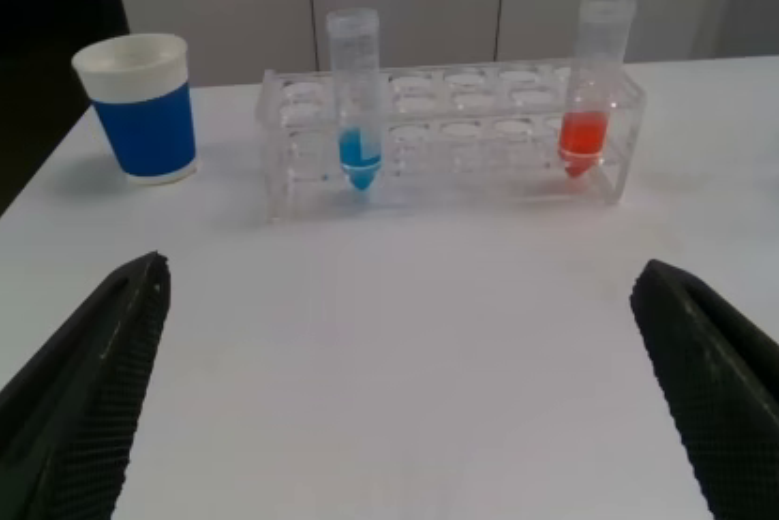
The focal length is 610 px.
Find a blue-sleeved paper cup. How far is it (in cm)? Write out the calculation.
Location: (152, 151)
Edge pixels: (128, 37), (140, 183)
Apparent size = √((140 − 128)² + (183 − 37)²) = 146 px
True size ≈ 10.6 cm
Distance = focal length × true size ÷ apparent size = 610 × 10.6 ÷ 146 = 44.3 cm
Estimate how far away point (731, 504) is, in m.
0.086
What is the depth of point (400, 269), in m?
0.368
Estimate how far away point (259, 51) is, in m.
1.278
